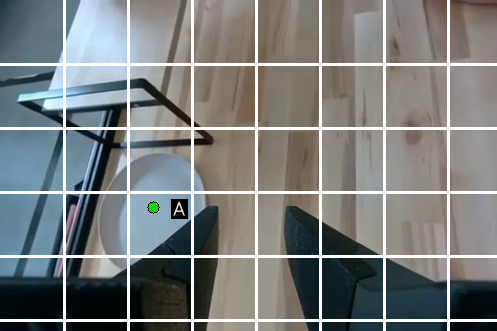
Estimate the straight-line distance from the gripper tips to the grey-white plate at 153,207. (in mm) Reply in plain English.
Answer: Close to 380mm.
